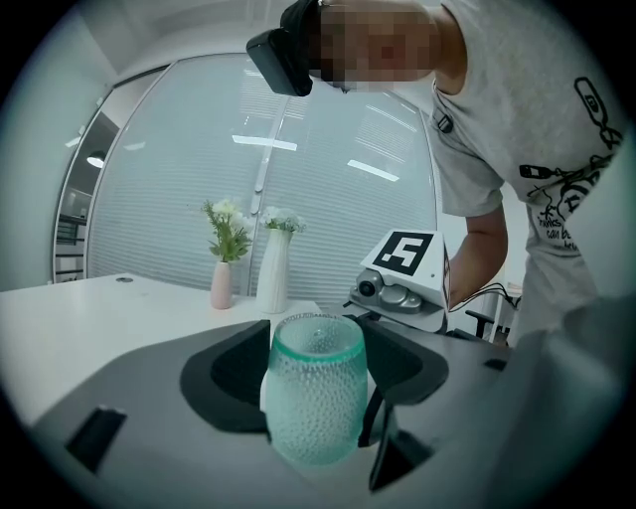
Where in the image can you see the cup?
(316, 393)

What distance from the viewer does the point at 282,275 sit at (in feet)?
1.40

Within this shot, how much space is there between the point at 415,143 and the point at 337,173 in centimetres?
74.7

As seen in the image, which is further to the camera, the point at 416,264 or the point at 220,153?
the point at 220,153

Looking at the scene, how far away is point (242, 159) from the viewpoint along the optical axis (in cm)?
53.9

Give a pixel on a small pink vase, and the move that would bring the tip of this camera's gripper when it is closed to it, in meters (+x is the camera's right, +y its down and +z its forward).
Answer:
[222,284], offset (-0.275, 0.037, 0.259)

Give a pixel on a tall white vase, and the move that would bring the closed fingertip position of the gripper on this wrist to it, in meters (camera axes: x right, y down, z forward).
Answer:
(273, 273), offset (-0.136, 0.008, 0.307)

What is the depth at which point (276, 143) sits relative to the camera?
0.57 m

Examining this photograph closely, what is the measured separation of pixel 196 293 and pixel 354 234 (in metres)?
0.67

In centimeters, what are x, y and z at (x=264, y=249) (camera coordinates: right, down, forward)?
(-21.0, -1.3, 56.4)

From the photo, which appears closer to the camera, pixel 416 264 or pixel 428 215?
pixel 416 264

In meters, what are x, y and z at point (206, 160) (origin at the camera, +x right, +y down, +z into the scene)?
(-0.485, -0.398, 0.495)

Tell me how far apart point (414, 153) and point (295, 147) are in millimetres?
809

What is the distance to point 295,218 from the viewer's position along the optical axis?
1.383 feet

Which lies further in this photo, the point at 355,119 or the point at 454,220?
the point at 454,220

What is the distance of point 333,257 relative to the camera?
0.64m

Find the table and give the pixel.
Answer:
(70, 312)

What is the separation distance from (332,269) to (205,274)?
1.714 feet

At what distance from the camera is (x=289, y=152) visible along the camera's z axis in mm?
591

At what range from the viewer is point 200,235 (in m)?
0.50

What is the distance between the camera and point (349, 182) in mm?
664
